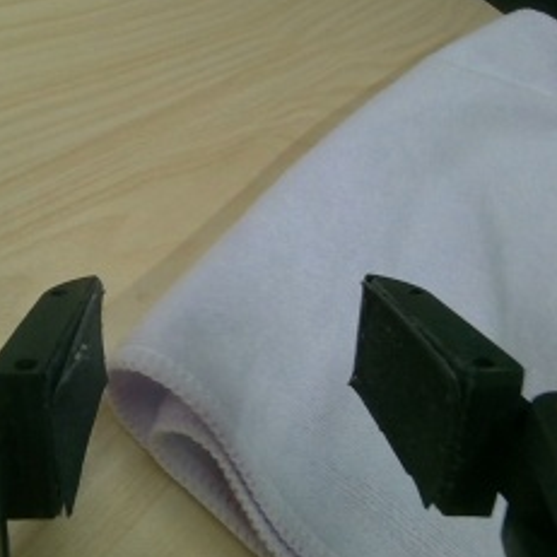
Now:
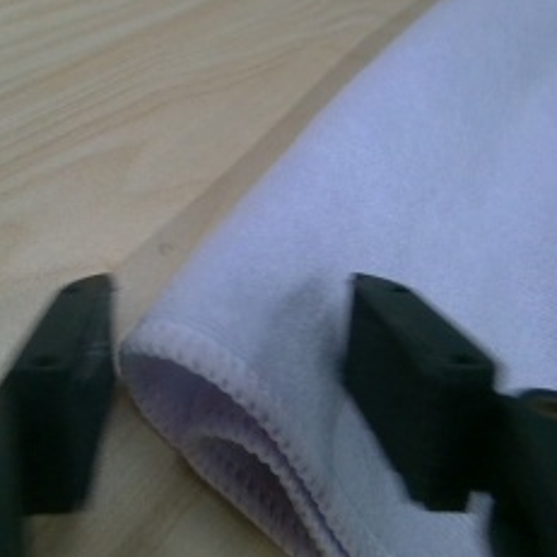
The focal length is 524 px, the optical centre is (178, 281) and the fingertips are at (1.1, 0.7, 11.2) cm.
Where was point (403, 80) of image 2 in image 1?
[334, 164]
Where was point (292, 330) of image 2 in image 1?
[234, 354]
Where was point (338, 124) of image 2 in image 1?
[279, 198]
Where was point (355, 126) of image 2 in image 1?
[292, 200]
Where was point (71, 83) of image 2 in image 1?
[70, 166]
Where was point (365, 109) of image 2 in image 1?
[301, 187]
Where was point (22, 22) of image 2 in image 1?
[32, 118]
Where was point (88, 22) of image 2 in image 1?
[84, 117]
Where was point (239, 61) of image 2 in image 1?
[206, 148]
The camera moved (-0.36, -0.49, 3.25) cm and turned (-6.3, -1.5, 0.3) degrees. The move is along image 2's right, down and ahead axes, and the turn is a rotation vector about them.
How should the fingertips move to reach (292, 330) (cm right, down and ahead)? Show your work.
In image 1: (234, 354)
Lens distortion: small
Without the rotation = (234, 354) rotated by (6.3, 1.5, -0.3) degrees = (248, 296)
Parallax in x = 248 - 292 = -44 px
Pixels from centre = 248 - 178 = 70 px
Depth = (focal length * move right - pixels from centre * move ahead) / parallax = (524 * (-0.36) - 70 * 3.25) / (-44) = (-188.64 - 227.5) / (-44) = -416.14 / (-44) = 9.5 cm
Right of the camera = (x - centre x) * depth / focal length = (292 - 178) * 9.5 / 524 = 2.1 cm
Down from the camera = (y - centre y) * depth / focal length = (330 - 281) * 9.5 / 524 = 0.9 cm
From the fingertips = (right, down, depth) - fingertips = (2.1, 0.9, 9.5) - (1.1, 0.7, 11.2) = (1.0, 0.2, -1.7) cm
Between the fingers? yes
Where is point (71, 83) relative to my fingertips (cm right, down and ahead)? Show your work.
In image 1: (70, 166)
Lens distortion: small
Without the rotation = (70, 166) rotated by (6.3, 1.5, -0.3) degrees = (80, 105)
Parallax in y = 105 - 83 = 22 px
Pixels from centre = 105 - 281 = -176 px
Depth = (focal length * move down - pixels from centre * move ahead) / parallax = (524 * (-0.49) - (-176) * 3.25) / 22 = (-256.76 - (-572)) / 22 = 315.24 / 22 = 14.3 cm
Right of the camera = (x - centre x) * depth / focal length = (71 - 178) * 14.3 / 524 = -2.9 cm
Down from the camera = (y - centre y) * depth / focal length = (83 - 281) * 14.3 / 524 = -5.4 cm
From the fingertips = (right, down, depth) - fingertips = (-2.9, -5.4, 14.3) - (1.1, 0.7, 11.2) = (-4.0, -6.1, 3.1) cm
Between the fingers? no
